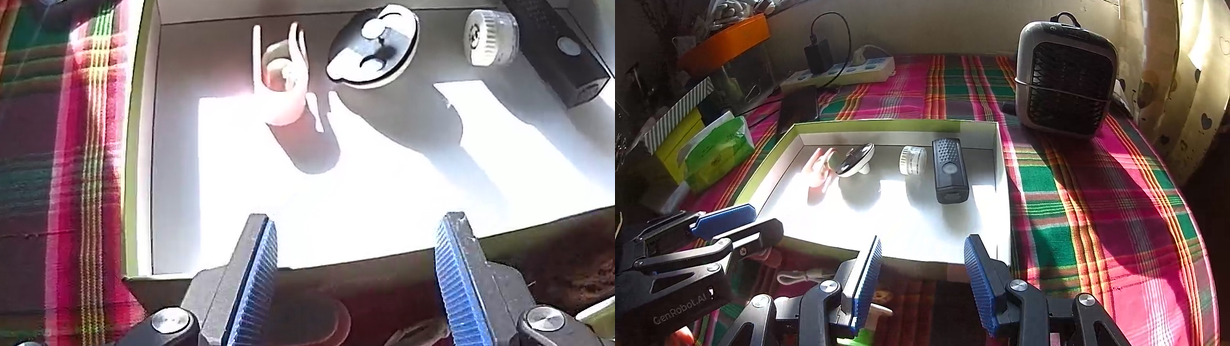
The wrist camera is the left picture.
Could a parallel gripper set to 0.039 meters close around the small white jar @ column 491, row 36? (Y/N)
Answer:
Y
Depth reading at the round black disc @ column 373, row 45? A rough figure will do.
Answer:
0.21 meters
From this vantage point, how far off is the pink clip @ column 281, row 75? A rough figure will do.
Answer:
0.20 meters
